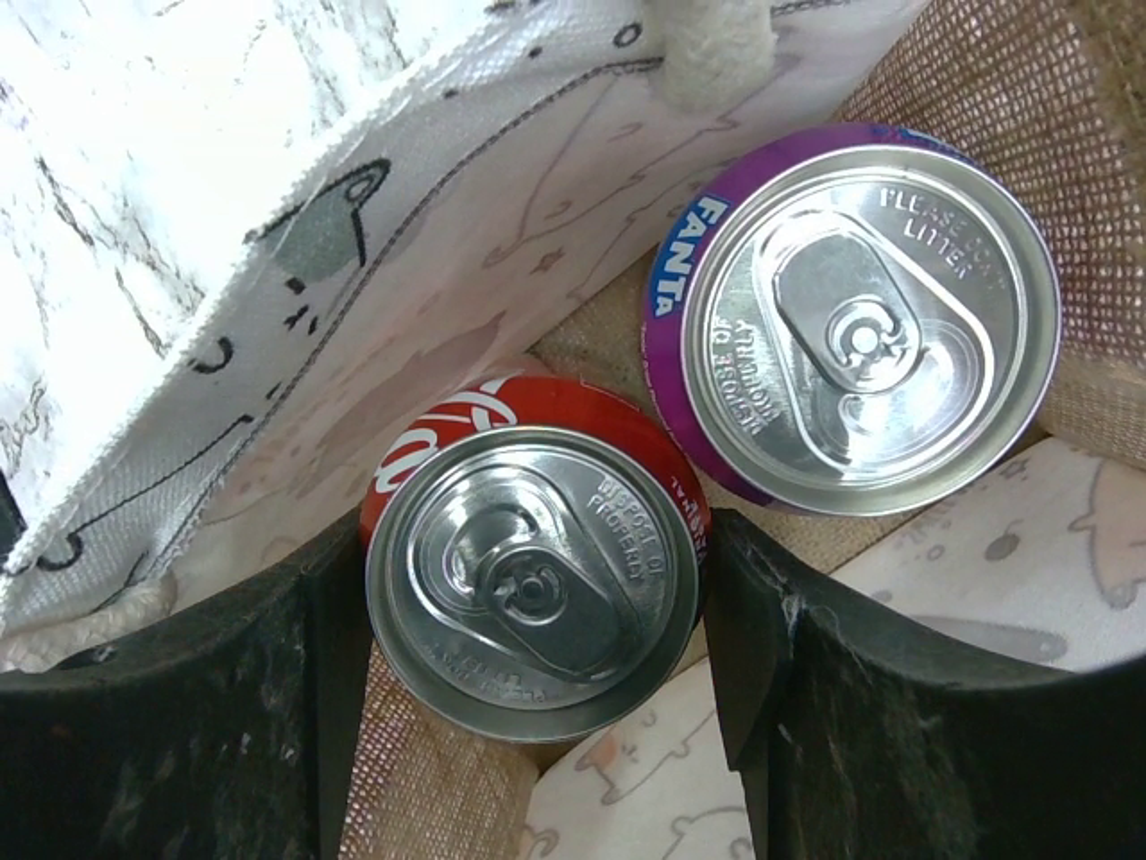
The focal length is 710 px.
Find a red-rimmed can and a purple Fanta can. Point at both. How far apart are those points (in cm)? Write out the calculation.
Red-rimmed can: at (534, 511), depth ≈ 11.3 cm
Purple Fanta can: at (853, 312), depth ≈ 10.1 cm
Offset across the image ≈ 5.5 cm
Depth offset = 11.3 - 10.1 = 1.2 cm
Total distance = sqrt(offset across the image^2 + depth offset^2) = sqrt(5.5^2 + 1.2^2) = 5.6 cm
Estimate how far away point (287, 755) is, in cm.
9.0
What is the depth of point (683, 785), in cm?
19.3
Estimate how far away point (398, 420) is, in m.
0.186
